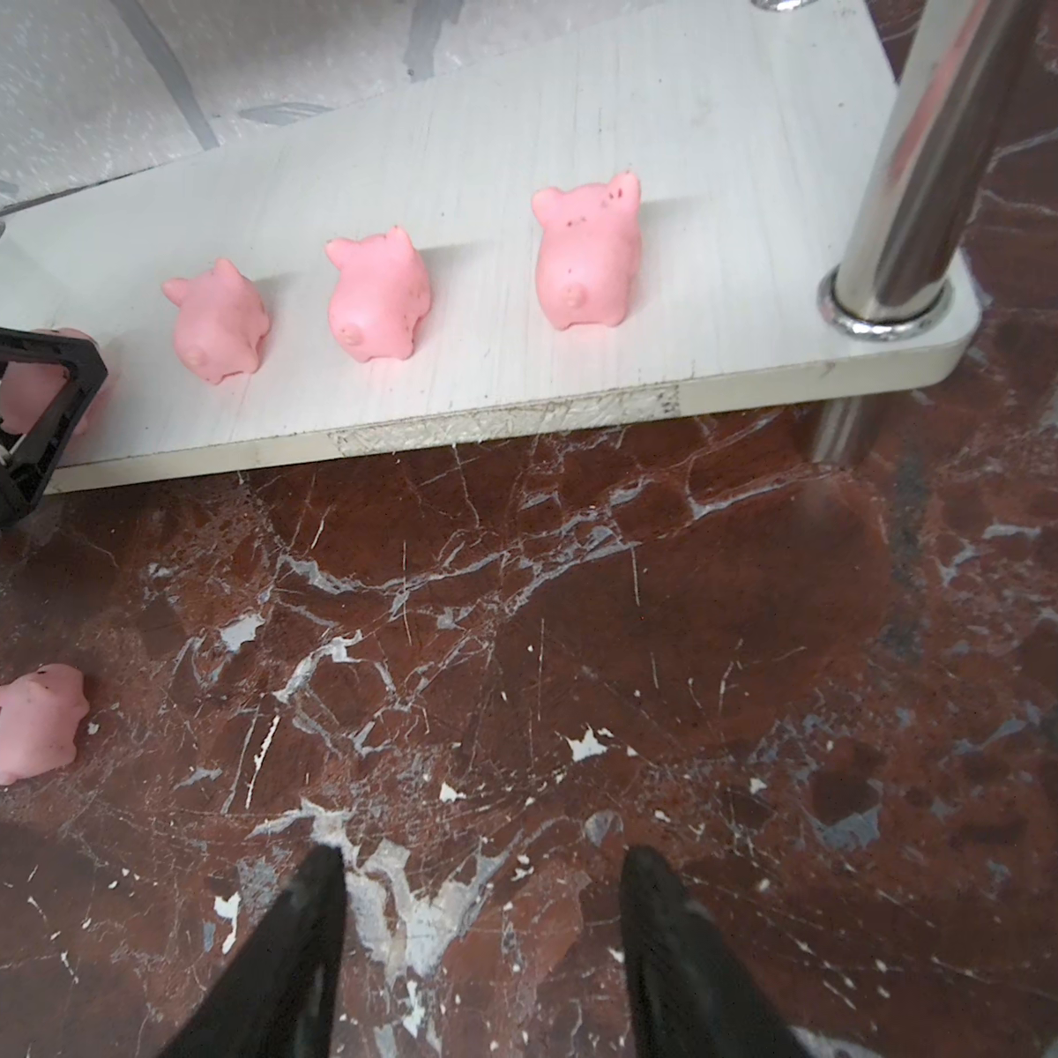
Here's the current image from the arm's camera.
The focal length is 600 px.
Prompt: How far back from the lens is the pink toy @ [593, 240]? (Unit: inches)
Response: The depth is 6.9 inches.

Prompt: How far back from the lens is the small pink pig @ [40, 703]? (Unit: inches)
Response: The depth is 9.9 inches.

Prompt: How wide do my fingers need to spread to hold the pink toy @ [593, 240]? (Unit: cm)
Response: About 3.0 centimeters, judging by the image.

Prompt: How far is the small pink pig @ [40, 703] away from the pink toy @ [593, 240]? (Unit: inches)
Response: I'd say 10.8 inches.

